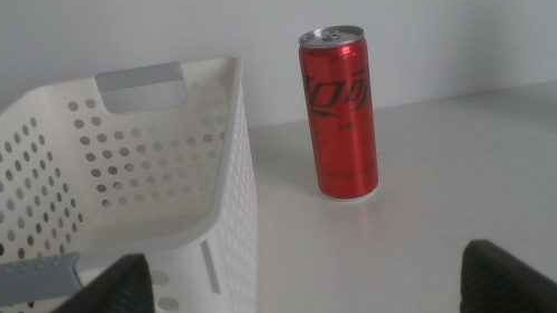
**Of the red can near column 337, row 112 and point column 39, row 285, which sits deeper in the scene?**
Looks like the red can near column 337, row 112.

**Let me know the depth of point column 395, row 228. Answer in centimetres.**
About 40.9 cm from the camera.

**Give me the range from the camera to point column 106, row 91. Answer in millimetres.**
Close to 456 mm.

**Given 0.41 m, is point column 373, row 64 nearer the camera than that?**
No.

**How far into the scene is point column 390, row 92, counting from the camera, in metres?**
Maybe 0.628 m.

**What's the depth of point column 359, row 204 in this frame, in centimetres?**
45.1 cm, roughly.

